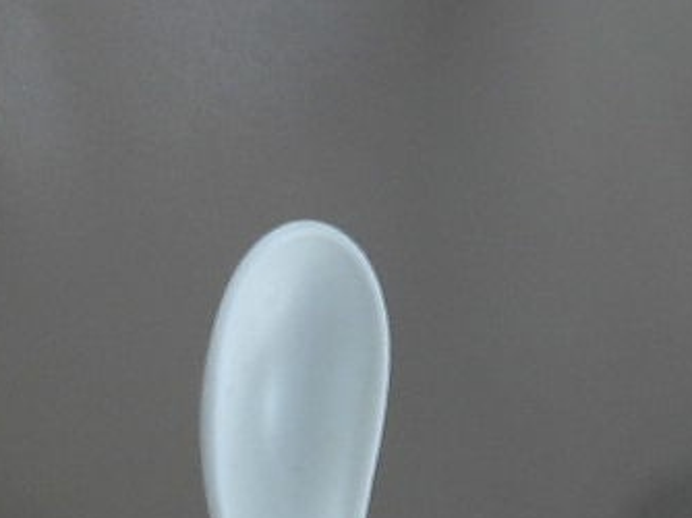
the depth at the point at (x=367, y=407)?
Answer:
~179 millimeters.
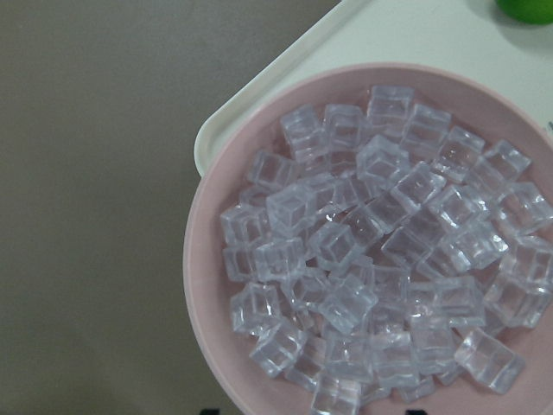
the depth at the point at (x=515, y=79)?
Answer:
~290 millimeters.
